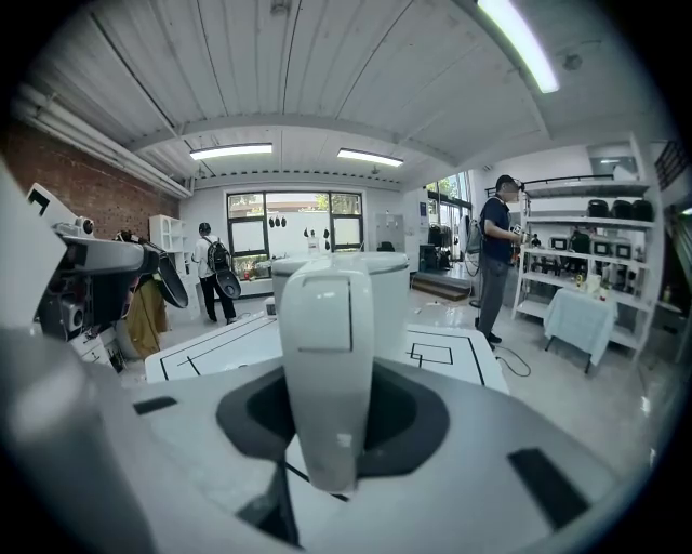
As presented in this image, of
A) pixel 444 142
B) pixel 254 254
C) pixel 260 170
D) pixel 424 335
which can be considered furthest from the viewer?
pixel 254 254

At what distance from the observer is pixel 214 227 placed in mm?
3129

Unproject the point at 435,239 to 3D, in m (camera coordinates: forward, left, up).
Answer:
(4.311, -2.840, 1.097)

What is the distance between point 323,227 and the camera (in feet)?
13.43

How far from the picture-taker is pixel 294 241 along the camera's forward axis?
3945 millimetres

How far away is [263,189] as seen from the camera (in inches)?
133.50

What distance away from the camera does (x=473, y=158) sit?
212.2 centimetres

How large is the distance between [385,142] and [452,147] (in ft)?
4.51

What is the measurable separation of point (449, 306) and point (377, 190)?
338.7 centimetres

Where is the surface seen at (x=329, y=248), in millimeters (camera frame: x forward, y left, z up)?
(4231, 237, 755)

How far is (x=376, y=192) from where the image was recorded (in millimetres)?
4070

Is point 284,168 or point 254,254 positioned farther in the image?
point 254,254

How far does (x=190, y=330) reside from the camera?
1.99m

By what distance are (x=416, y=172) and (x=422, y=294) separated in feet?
9.73

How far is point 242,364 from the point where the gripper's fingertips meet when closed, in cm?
35.7

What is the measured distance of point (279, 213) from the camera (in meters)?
3.71

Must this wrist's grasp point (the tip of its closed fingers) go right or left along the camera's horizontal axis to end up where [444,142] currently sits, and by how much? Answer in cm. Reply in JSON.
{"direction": "right", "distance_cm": 185.1}

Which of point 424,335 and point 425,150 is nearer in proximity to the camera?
point 424,335

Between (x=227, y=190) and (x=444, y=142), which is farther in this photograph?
(x=227, y=190)

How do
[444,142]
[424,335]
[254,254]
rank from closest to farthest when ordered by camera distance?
[424,335]
[444,142]
[254,254]

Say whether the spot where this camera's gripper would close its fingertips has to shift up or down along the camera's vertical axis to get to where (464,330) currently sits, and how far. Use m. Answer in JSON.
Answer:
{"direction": "down", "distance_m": 0.114}

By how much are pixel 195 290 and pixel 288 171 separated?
10.401 ft

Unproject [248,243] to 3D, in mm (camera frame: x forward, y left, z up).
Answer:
(3614, 2171, 799)

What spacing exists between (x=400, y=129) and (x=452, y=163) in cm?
145.2

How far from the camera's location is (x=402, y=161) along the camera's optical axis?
2.35 m

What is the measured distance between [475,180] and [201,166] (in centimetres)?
686.2

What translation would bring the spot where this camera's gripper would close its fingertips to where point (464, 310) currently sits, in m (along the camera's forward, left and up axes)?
(2.094, -2.019, -0.472)
